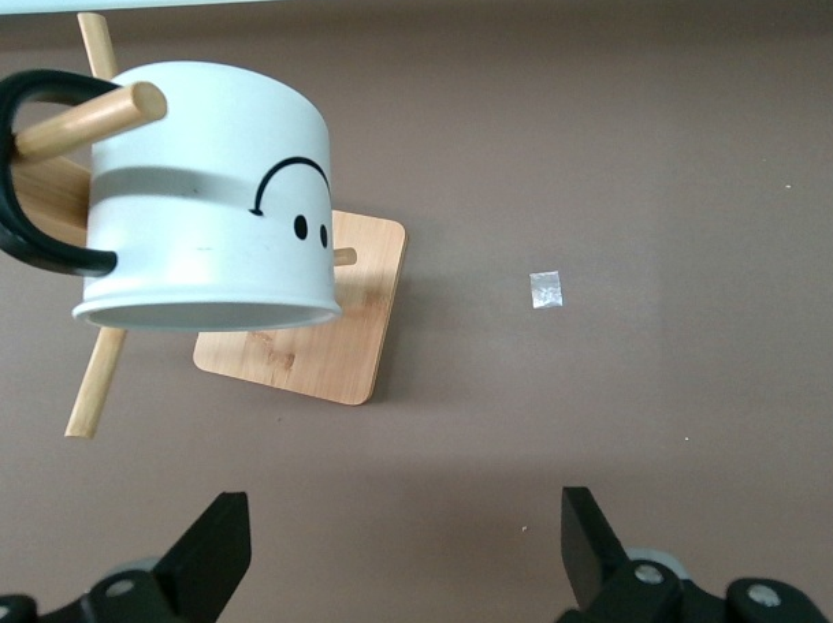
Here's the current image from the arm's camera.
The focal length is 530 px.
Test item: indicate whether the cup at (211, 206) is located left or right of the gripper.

Left.

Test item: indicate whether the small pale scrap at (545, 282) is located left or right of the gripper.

Right.

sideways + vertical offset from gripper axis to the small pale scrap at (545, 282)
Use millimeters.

Right 96 millimeters / up 53 millimeters.

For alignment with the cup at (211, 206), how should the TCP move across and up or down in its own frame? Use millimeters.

Left 66 millimeters / up 92 millimeters.

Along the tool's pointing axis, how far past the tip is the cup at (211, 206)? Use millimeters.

Approximately 19 millimeters.

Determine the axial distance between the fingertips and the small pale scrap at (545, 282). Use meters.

Approximately 0.287 meters.

